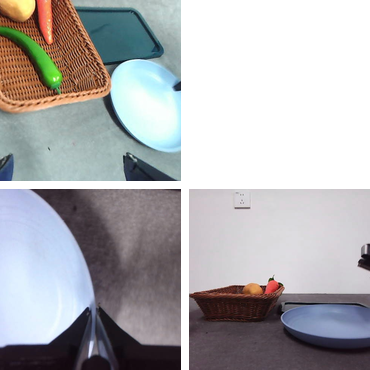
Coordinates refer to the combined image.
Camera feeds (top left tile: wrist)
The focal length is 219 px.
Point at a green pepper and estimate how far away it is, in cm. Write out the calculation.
Position in the image: (29, 53)
Endpoints: (0, 26), (61, 83)
Size in pixels = √((61 − 0)² + (83 − 26)²) = 83 px
True size ≈ 14.3 cm
Depth = focal length × true size ÷ size in pixels = 219 × 14.3 ÷ 83 = 37.7 cm
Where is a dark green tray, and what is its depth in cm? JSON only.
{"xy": [119, 34], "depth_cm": 52.5}
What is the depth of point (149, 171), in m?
0.10
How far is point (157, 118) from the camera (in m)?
0.45
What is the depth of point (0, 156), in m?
0.30
